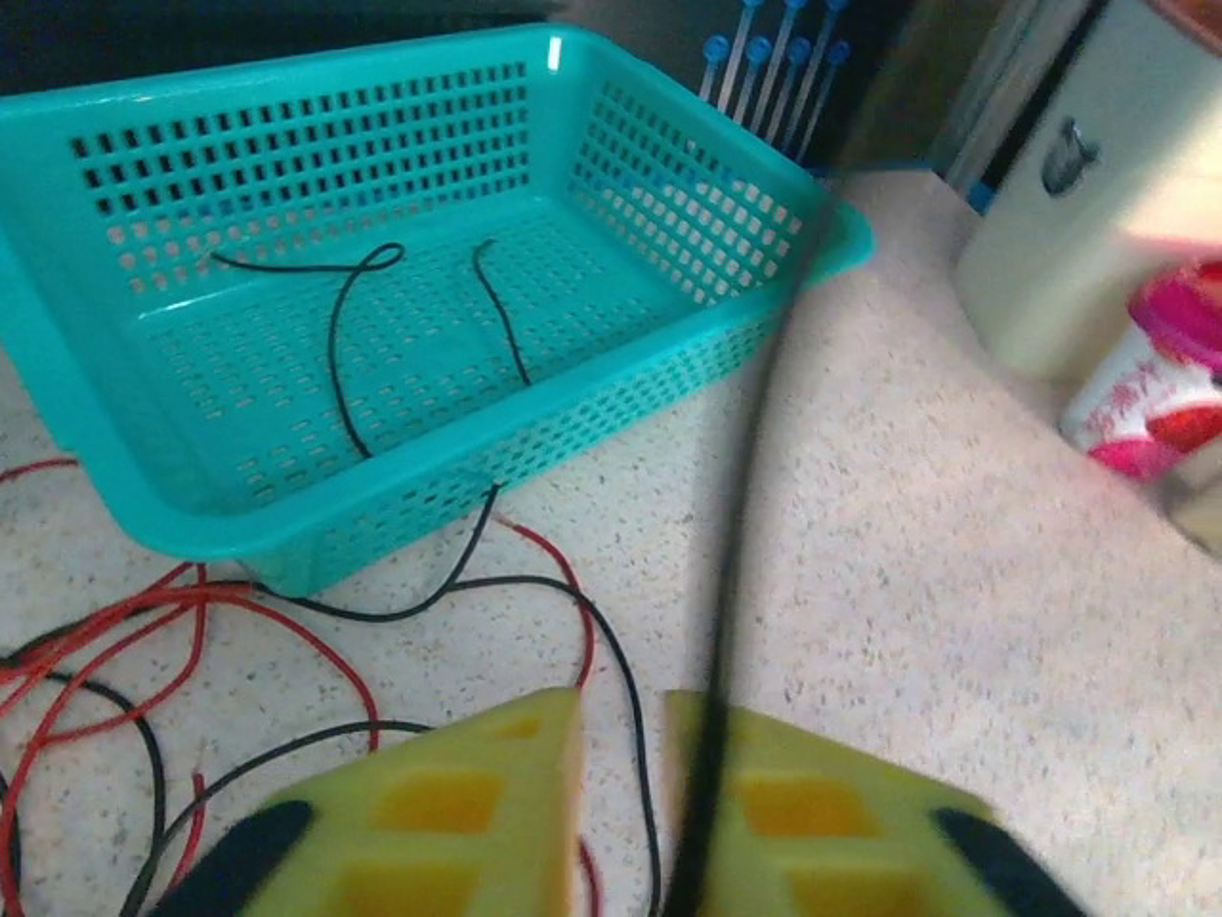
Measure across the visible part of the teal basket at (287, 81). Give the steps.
True size ≈ 34.5 cm
Opposite edges: (16, 365), (783, 257)
Size in pixels = √((783 − 16)² + (365 − 257)²) = 775 px
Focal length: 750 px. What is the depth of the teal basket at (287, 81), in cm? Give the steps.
Distance = focal length × true size / size in pixels = 750 × 34.5 / 775 = 33.4 cm
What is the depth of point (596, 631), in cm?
32.3
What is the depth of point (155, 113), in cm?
34.2
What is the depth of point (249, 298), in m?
0.41
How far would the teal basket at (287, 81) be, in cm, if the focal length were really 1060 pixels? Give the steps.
Distance = focal length × true size / size in pixels = 1060 × 34.5 / 775 = 47.2 cm
